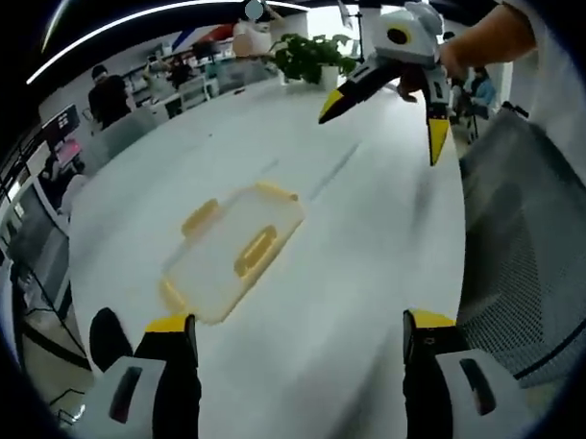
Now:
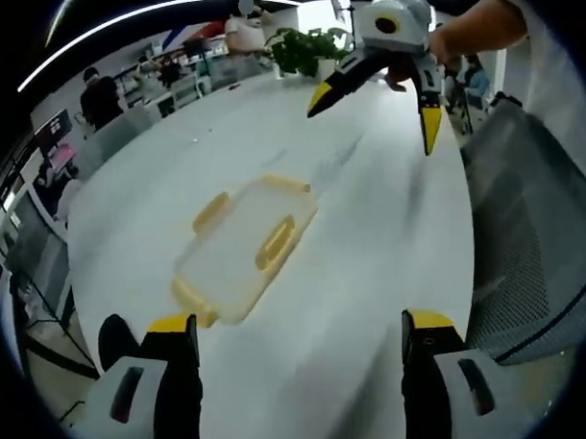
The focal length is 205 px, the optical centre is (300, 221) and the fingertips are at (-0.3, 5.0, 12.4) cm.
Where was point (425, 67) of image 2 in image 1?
[434, 79]
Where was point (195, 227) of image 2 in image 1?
[184, 231]
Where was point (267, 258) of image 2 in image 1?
[246, 266]
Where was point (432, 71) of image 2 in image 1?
[442, 83]
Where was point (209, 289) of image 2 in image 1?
[193, 291]
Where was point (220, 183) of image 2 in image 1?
[215, 189]
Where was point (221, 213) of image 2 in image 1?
[210, 219]
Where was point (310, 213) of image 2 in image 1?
[295, 222]
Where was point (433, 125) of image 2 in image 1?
[440, 136]
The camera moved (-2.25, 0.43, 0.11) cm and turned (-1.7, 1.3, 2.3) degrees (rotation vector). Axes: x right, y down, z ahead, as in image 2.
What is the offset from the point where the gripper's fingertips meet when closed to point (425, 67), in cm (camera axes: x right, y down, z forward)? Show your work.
Same point in image 1: (434, 79)
Lens distortion: too large to triangulate
Estimated depth ~ 14.6 cm
Right of the camera ~ 14.0 cm
Down from the camera ~ -17.2 cm
From the fingertips = (right, down, depth) - fingertips = (14.0, -17.2, 14.6) - (-0.3, 5.0, 12.4) = (14.3, -22.2, 2.2) cm
Would the fingertips close on that exact spot? no
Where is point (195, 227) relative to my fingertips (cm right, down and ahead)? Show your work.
Same point in image 1: (184, 231)
Lens distortion: too large to triangulate
Estimated depth ~ 21.0 cm
Right of the camera ~ -11.8 cm
Down from the camera ~ 0.6 cm
From the fingertips = (right, down, depth) - fingertips = (-11.8, 0.6, 21.0) - (-0.3, 5.0, 12.4) = (-11.5, -4.4, 8.6) cm
Would the fingertips close on that exact spot? no
